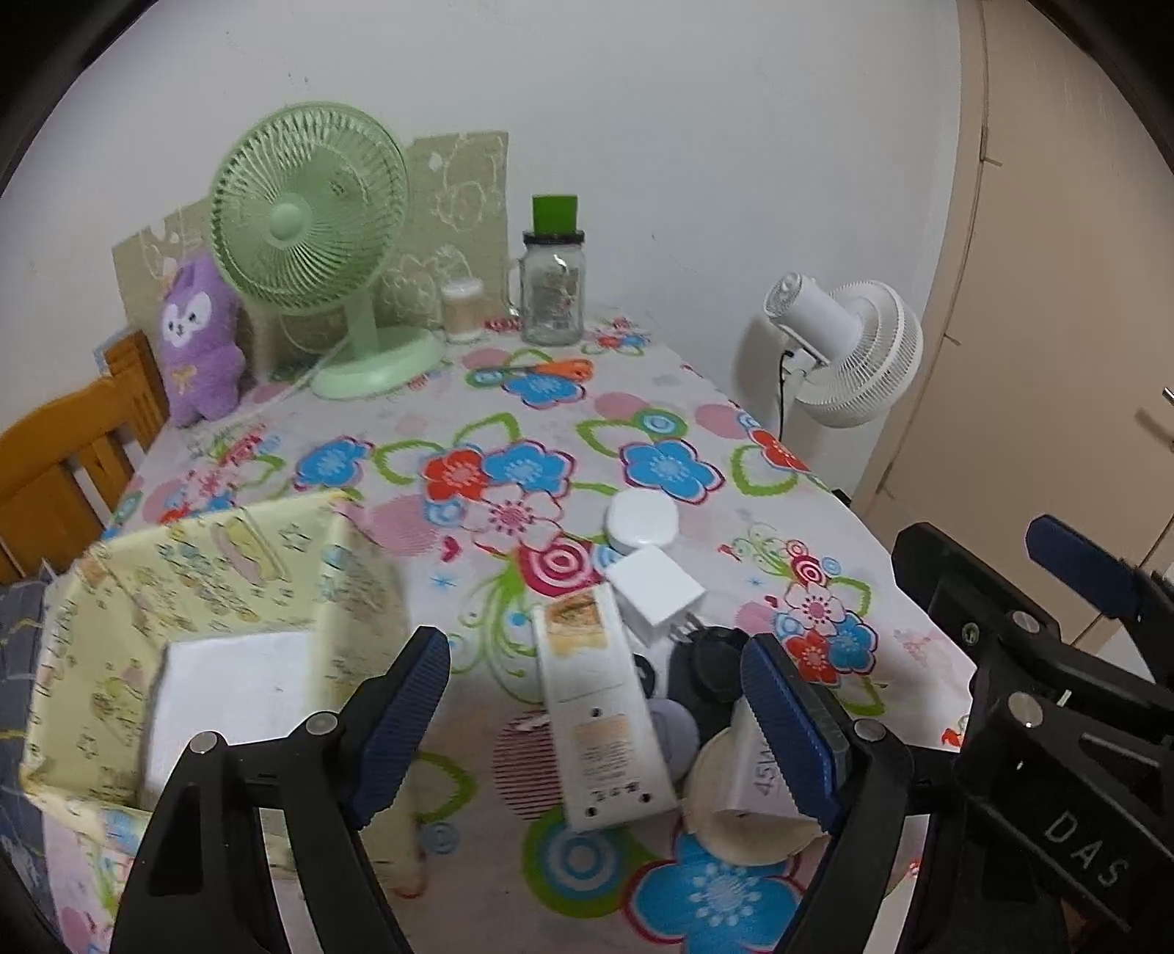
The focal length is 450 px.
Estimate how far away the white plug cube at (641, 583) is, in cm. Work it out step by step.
True size ≈ 4.9 cm
Opposite edges: (618, 560), (682, 624)
Size in the image = √((682 - 618)² + (624 - 560)²) = 91 px
Depth = focal length · true size / size in the image = 450 · 4.9 / 91 = 24.2 cm
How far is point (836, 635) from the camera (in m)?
0.240
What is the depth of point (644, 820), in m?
0.168
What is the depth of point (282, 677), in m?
0.194
